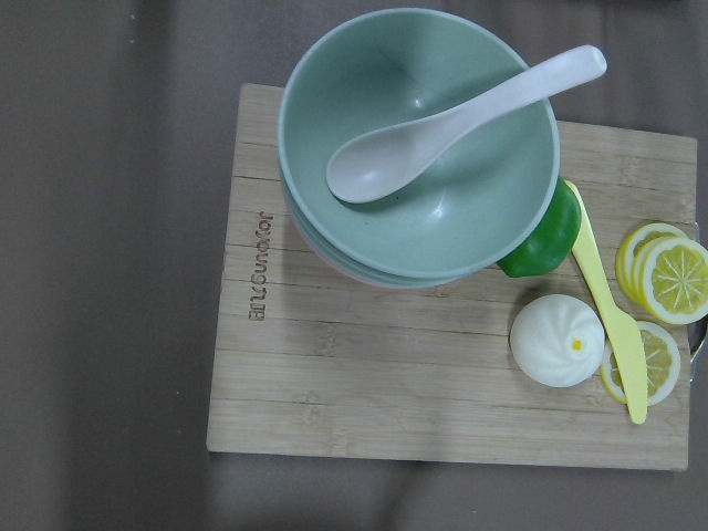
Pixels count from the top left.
Give me the range from the camera to the wooden board at x=332, y=332. Report lengths in centimetres. Answer: 33.8 centimetres
For the spot at x=691, y=66 and the spot at x=215, y=460, how much farther from the camera is the first? Report lengths in centimetres. Answer: 5.6 centimetres
From where this photo was taken, how far away is the spot at x=550, y=475? Report lengths in centimetres. Answer: 35.4 centimetres
What's the camera depth reading for the spot at x=653, y=102? Report lengths in centimetres. Answer: 38.2 centimetres
